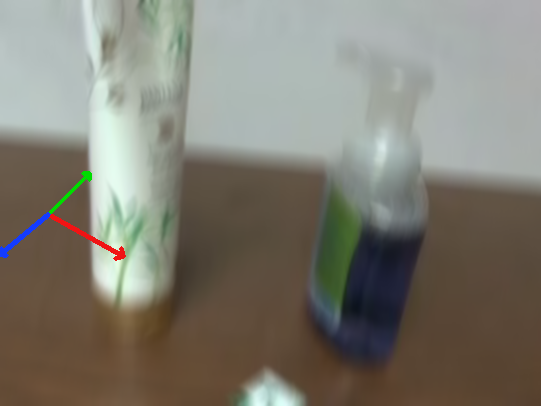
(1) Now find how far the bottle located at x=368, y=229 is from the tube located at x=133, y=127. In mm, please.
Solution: 131 mm.
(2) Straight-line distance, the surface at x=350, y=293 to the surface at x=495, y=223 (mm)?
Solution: 255 mm.
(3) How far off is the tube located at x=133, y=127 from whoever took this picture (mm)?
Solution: 311 mm.
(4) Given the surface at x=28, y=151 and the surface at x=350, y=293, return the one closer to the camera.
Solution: The surface at x=350, y=293.
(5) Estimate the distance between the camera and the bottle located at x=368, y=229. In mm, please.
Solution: 337 mm.
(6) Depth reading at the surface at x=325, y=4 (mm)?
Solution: 563 mm.
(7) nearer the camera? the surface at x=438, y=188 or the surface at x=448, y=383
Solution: The surface at x=448, y=383.
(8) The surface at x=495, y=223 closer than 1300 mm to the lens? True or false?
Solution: True.
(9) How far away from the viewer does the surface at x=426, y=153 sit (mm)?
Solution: 628 mm.
